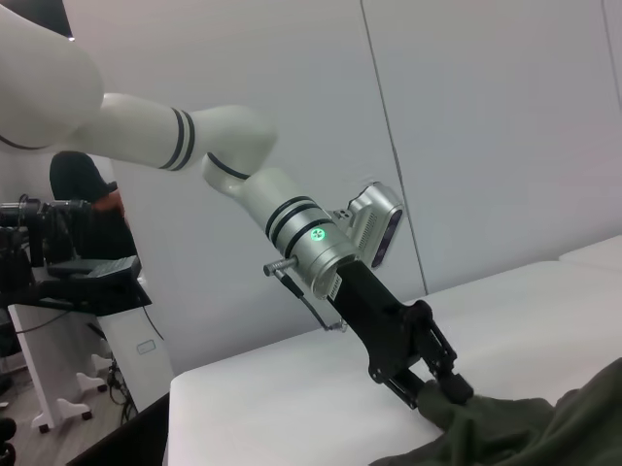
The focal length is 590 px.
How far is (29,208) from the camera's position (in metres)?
1.514

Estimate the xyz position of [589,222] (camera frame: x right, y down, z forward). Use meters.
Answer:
(0.450, -0.019, 0.982)

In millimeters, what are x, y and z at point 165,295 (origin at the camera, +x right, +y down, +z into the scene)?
(-218, 88, 851)

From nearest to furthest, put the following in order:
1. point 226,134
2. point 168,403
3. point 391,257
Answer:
point 226,134
point 168,403
point 391,257

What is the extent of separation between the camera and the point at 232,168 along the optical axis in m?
0.582

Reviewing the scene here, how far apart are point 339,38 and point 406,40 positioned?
10.4 centimetres

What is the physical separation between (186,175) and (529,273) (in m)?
0.523

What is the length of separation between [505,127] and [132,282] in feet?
3.656

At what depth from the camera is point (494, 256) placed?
37.48 inches

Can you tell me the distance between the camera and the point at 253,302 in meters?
0.876

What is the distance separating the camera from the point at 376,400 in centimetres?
58.0

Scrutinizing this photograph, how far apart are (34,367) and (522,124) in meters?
2.763

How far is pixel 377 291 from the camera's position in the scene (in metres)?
0.496

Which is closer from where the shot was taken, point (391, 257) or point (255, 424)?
point (255, 424)

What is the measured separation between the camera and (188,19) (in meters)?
0.821

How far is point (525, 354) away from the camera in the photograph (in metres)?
0.599

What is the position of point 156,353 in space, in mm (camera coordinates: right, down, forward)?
(-453, 339, 1677)

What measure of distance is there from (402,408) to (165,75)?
21.74 inches

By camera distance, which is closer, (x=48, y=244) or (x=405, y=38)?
(x=405, y=38)

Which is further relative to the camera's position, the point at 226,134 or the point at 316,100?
the point at 316,100

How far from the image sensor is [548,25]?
36.90 inches

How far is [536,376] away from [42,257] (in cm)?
145.1

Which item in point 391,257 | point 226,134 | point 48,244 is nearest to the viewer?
point 226,134
